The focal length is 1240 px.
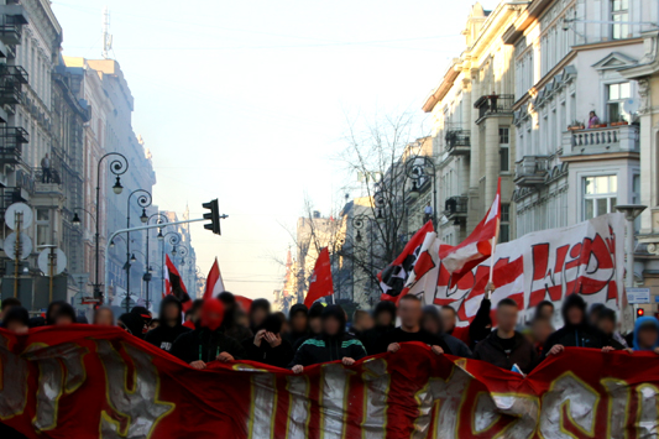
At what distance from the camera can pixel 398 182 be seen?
200 ft

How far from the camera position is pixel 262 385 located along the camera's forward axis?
11126 millimetres

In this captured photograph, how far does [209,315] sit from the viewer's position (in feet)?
38.2

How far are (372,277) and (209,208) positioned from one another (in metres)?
19.2

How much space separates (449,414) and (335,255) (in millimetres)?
57715

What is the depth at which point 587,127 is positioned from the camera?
5558cm

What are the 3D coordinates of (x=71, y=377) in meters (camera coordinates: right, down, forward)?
(-2.31, 1.42, 11.03)

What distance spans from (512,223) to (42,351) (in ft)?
210

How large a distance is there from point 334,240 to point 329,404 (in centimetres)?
6775

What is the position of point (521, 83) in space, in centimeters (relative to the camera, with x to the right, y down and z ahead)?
(1099, -778, 7228)

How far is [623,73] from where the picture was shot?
53.5 metres

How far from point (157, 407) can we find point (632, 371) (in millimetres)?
4303

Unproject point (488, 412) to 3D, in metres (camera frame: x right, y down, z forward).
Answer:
(1.43, 1.73, 11.09)

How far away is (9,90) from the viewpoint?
68.3 meters

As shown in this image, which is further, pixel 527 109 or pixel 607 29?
pixel 527 109

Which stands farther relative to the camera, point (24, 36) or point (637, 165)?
point (24, 36)

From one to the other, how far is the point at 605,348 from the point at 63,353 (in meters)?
4.92

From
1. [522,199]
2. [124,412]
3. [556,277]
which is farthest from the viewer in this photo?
[522,199]

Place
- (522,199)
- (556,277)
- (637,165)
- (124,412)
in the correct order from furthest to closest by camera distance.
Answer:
(522,199), (637,165), (556,277), (124,412)

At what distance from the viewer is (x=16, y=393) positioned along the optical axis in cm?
1089

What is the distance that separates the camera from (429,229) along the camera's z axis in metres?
20.6

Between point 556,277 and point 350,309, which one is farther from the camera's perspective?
point 350,309

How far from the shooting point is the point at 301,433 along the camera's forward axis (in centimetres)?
1104
